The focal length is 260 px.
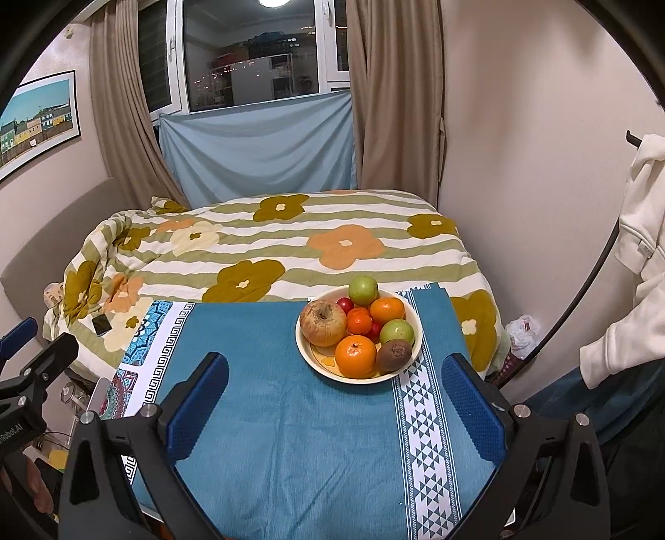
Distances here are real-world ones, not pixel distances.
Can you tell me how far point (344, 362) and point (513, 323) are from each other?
2.412 ft

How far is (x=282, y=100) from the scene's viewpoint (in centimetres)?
122.0

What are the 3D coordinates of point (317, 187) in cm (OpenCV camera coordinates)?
(-10.2, -64.7, 160.9)

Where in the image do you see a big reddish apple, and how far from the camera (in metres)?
[323,322], 0.367 metres

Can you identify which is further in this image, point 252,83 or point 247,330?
point 252,83

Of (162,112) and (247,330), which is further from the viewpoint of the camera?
(162,112)

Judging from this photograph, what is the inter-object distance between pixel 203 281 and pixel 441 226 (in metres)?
0.992

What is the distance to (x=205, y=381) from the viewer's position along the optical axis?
88 mm

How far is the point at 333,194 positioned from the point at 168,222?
0.928m

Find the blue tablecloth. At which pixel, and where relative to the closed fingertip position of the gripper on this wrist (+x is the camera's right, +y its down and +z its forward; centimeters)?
[299, 435], offset (-4.7, 16.8, 17.0)

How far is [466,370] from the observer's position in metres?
0.096

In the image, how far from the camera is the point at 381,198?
1242 mm

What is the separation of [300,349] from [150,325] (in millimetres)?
361

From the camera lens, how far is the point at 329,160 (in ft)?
4.913

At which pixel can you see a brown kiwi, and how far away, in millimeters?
(394,354), 311 millimeters

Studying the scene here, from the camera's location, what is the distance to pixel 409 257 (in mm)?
885

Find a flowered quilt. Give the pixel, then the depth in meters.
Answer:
[291,237], 1.024 meters

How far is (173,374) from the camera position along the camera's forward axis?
0.367 meters

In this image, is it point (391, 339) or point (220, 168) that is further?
point (220, 168)

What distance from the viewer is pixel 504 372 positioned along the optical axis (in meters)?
0.720

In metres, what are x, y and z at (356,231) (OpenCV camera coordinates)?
(0.097, -0.217, 1.030)
